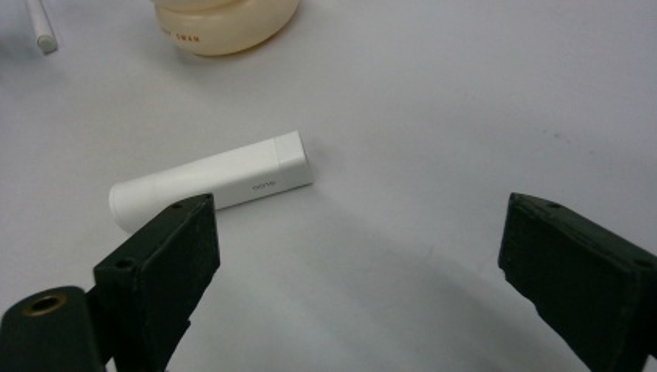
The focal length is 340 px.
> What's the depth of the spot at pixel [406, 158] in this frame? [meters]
Close to 0.158 meters.
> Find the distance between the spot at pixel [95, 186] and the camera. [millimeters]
It's 185 millimeters away.
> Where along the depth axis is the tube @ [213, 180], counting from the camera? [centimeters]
Looks like 14.8 centimeters.
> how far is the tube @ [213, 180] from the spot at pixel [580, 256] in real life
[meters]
My estimate is 0.130 meters.
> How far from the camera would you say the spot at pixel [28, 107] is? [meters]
The camera is 0.239 meters from the spot at pixel [28, 107].
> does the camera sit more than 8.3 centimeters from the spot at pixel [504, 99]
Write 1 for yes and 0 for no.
1
